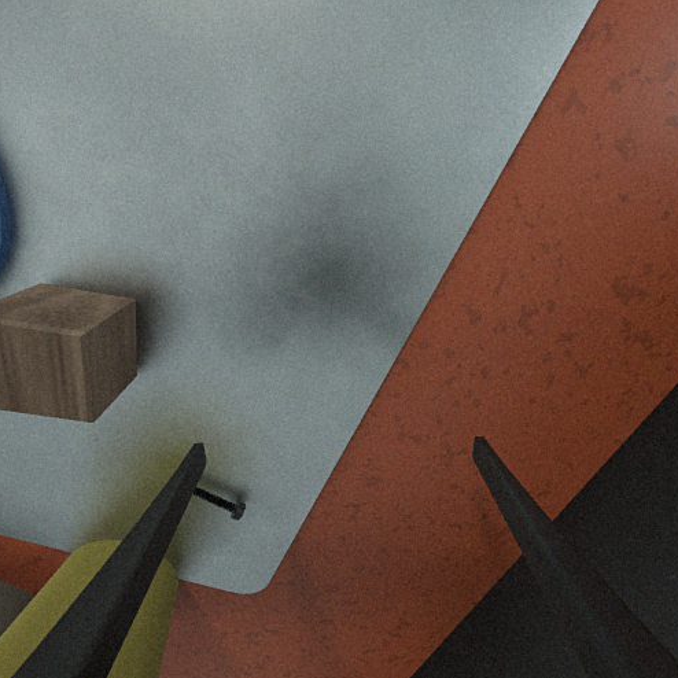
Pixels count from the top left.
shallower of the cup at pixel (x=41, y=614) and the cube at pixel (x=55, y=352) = The cube
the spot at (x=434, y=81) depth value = 11 cm
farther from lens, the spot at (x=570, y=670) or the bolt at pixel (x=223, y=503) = The spot at (x=570, y=670)
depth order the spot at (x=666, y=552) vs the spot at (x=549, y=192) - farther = The spot at (x=666, y=552)
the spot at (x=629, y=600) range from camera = 33 cm
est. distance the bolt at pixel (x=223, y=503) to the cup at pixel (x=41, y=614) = 8 cm
